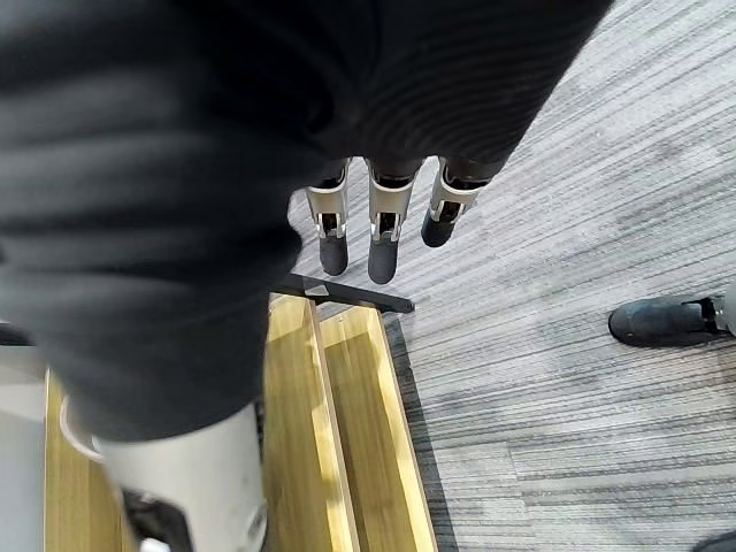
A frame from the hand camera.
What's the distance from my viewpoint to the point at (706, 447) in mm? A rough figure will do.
That's 432 mm.
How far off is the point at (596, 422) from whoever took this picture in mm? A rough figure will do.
I'd say 510 mm.
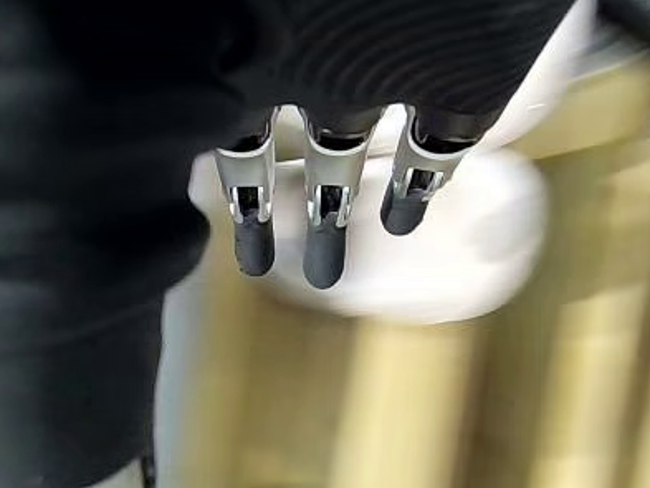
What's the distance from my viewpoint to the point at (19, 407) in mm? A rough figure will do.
That's 47 mm.
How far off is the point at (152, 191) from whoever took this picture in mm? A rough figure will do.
I'd say 54 mm.
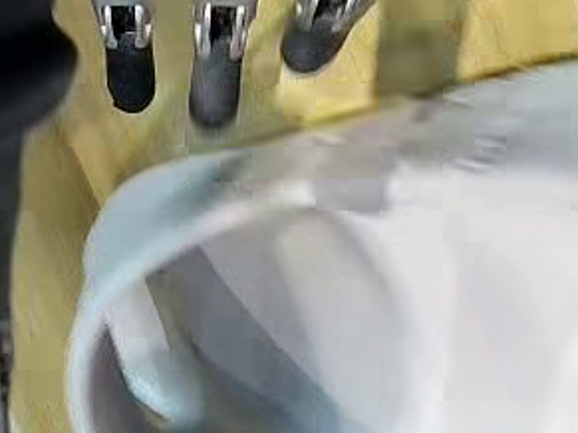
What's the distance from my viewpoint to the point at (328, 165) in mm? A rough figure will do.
That's 152 mm.
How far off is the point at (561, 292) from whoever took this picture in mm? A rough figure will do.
I'd say 151 mm.
